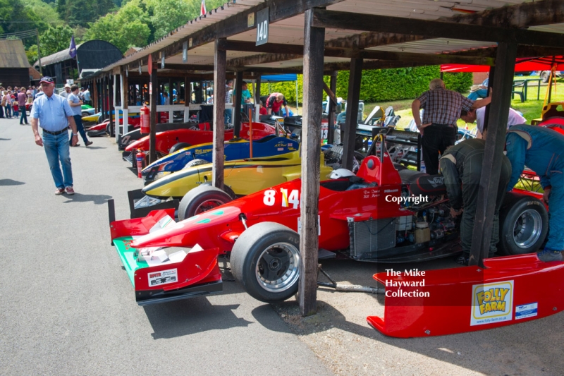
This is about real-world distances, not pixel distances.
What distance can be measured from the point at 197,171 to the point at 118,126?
416 inches

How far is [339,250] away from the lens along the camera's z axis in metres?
5.55

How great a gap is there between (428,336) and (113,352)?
8.36 ft

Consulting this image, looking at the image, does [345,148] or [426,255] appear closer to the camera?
[426,255]

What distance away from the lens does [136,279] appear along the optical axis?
394 centimetres

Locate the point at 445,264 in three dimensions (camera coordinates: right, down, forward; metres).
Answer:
(1.95, 0.91, 5.71)

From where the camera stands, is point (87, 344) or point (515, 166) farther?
point (515, 166)

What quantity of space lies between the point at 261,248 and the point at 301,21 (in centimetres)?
271

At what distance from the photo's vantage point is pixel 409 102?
84.3 feet

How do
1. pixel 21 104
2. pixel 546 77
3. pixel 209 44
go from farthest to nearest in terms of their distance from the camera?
pixel 21 104, pixel 546 77, pixel 209 44

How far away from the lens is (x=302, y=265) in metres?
4.31

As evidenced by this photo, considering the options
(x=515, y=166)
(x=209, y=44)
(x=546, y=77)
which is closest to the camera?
(x=515, y=166)

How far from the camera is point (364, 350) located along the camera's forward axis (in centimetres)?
378

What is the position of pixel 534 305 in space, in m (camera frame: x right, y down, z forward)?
(2.25, 1.04, 4.25)

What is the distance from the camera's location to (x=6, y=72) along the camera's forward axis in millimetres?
50531

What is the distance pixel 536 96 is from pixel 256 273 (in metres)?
20.0

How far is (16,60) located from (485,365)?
58.5 metres

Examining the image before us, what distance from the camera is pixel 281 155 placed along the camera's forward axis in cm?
816

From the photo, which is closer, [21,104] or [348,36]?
[348,36]

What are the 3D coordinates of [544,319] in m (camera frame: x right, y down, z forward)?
(2.37, 1.18, 4.31)

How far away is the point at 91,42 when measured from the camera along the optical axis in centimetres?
3547

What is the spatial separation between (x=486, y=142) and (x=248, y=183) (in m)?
3.75

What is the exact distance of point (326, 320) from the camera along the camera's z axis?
4.26m
